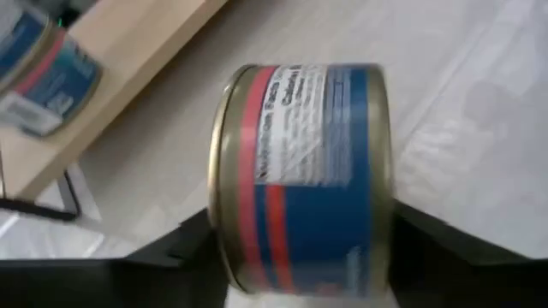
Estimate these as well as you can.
Operator: The spot at pixel <339, 97> is how far from the camera in cm? Reply in plain English.
Robot: About 7.5 cm from the camera.
Operator: What depth would a depth sensor at the camera report for the spot at pixel <531, 128> in cm? Reply in plain English.
Robot: About 13.4 cm from the camera.
Operator: What's the z-distance of the spot at pixel <304, 211> from the camera in cm? Reply in plain English.
Robot: It's about 7.0 cm away.
Operator: Give me the depth of the spot at pixel <169, 223>. [cm] Reply in plain English.
Robot: It's 18.6 cm away.
Operator: What's the depth of the spot at pixel <305, 258> in this frame in cm? Reply in plain English.
Robot: Around 7.3 cm.
Operator: I want to know how far the spot at pixel <86, 242> is from the camera. [cm] Reply in plain English.
Robot: About 20.6 cm.
Operator: Camera-to-spot at pixel <446, 189> range in cm? Reply in plain English.
Robot: I'd say 13.5 cm.
Operator: Quick check: how far is the spot at pixel <169, 223> from the spot at pixel <304, 211> in cm? Reply in plain English.
Robot: Looks like 14.4 cm.
